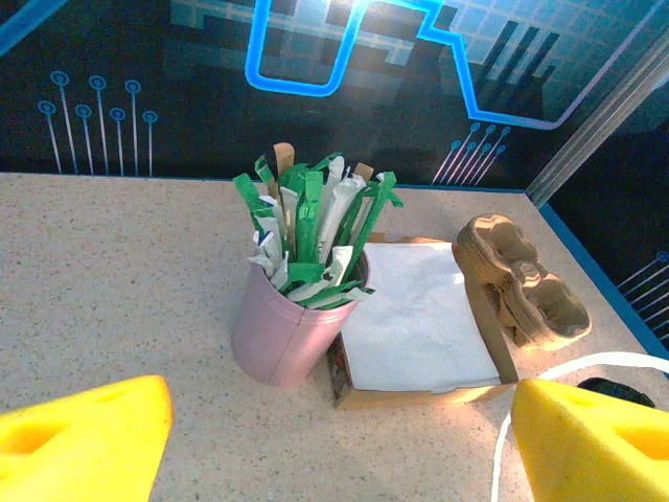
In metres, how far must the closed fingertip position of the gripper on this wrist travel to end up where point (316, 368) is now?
0.381

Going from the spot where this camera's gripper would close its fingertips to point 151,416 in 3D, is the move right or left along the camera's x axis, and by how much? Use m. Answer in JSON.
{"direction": "left", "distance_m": 0.040}

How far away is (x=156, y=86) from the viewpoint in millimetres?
490

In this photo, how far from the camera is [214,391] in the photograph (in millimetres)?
410

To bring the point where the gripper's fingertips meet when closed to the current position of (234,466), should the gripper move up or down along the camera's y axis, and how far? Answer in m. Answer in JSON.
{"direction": "down", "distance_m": 0.165}

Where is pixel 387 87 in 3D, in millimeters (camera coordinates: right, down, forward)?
(77, -238, 591)

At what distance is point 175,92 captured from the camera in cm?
50.4

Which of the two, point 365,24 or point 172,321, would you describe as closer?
point 172,321

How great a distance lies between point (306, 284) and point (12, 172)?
47.0cm

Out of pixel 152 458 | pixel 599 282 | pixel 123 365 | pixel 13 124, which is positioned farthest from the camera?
pixel 599 282

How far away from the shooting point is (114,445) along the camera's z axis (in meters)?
0.072

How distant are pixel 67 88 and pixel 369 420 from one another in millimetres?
507

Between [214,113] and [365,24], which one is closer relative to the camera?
[365,24]

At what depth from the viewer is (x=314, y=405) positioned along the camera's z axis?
17.06 inches

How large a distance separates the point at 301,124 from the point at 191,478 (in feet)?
1.516

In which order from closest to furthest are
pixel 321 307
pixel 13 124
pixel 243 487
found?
pixel 321 307 → pixel 243 487 → pixel 13 124

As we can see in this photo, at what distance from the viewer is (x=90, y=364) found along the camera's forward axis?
38.9 cm

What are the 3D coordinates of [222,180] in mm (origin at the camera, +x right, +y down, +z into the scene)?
(-174, -109, 631)

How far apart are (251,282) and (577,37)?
0.630 meters

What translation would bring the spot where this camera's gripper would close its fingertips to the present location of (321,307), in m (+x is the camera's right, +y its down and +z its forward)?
(-0.012, 0.012, 0.233)

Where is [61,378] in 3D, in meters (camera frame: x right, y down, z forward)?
(-0.254, 0.118, 0.373)

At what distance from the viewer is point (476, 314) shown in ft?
1.795

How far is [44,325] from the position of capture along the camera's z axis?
1.303 ft

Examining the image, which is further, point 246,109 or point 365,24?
point 246,109

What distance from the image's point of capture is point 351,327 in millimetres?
473

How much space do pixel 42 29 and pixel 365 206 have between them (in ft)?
1.250

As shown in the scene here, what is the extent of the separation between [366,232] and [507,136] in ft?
1.755
